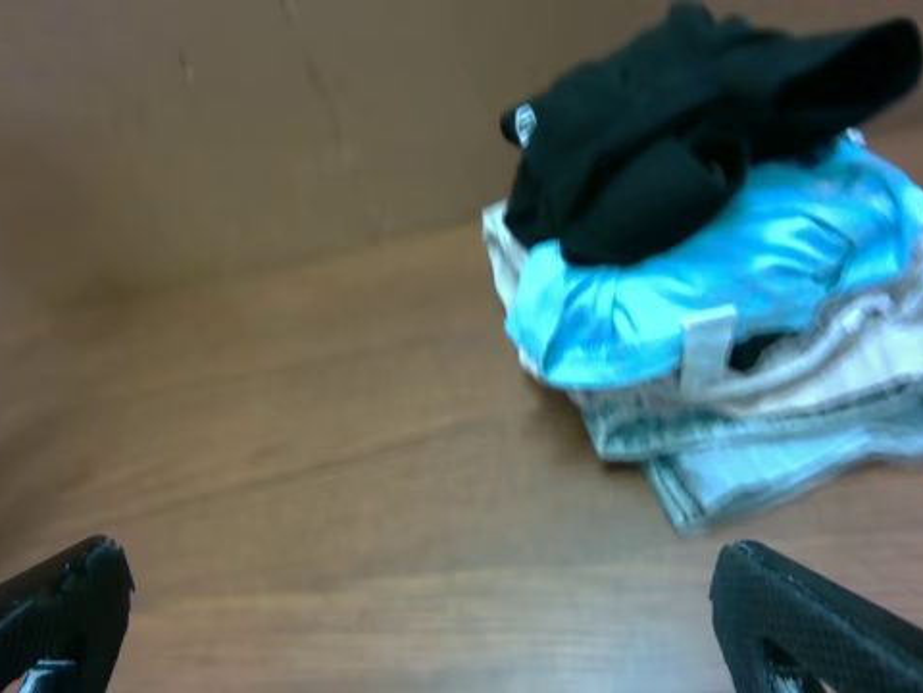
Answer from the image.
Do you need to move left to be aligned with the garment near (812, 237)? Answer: No.
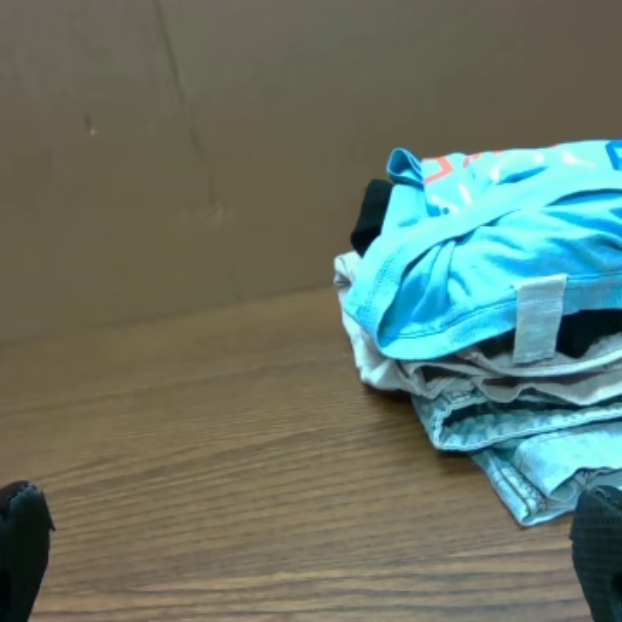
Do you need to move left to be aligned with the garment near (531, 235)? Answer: No.
